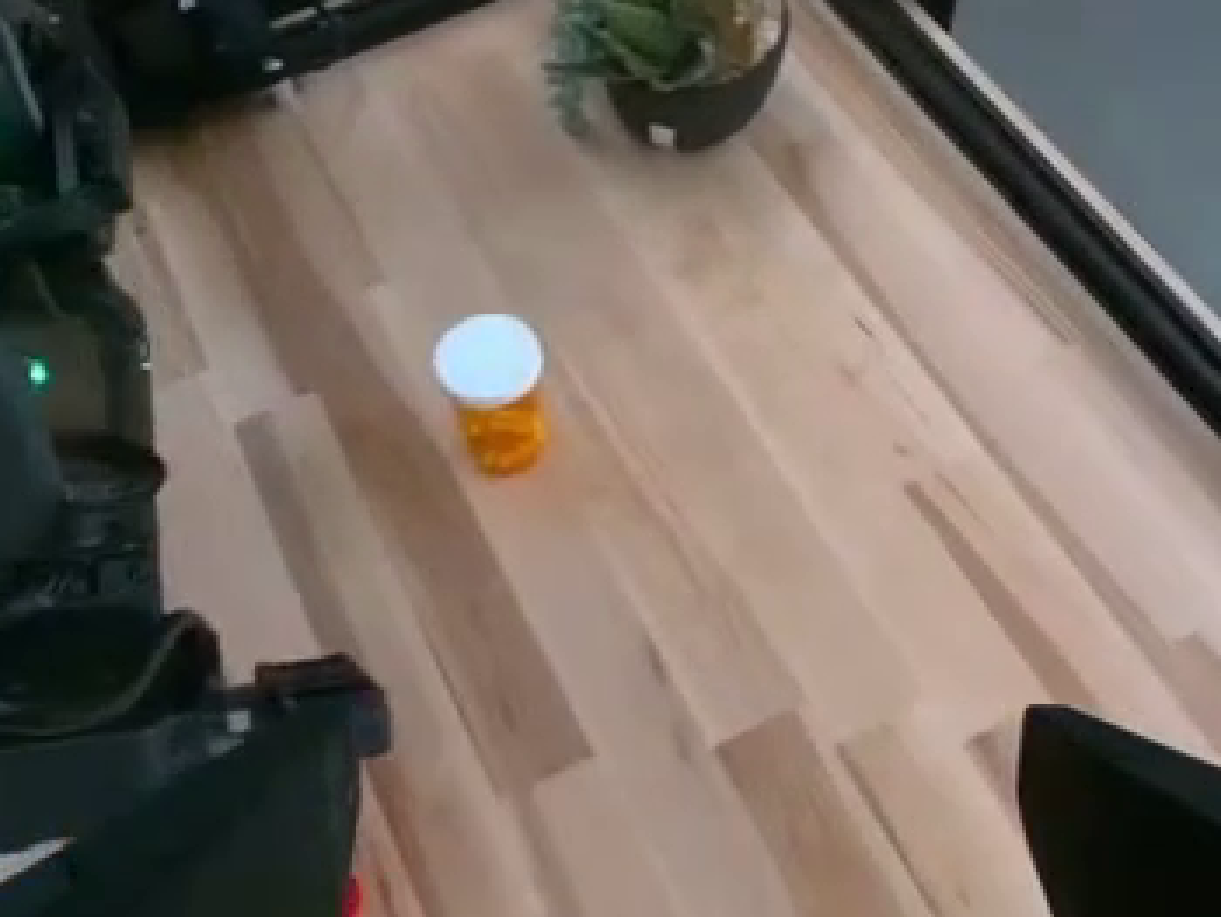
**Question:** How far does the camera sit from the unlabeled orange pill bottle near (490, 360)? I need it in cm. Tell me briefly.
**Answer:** Measured from the camera, the unlabeled orange pill bottle near (490, 360) is 47.8cm away.

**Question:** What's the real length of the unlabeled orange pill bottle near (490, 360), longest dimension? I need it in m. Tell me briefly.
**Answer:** At its longest, the unlabeled orange pill bottle near (490, 360) measures roughly 0.073m.

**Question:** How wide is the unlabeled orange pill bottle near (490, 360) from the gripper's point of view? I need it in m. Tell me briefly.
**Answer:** Edge to edge, the unlabeled orange pill bottle near (490, 360) spans 0.038m.

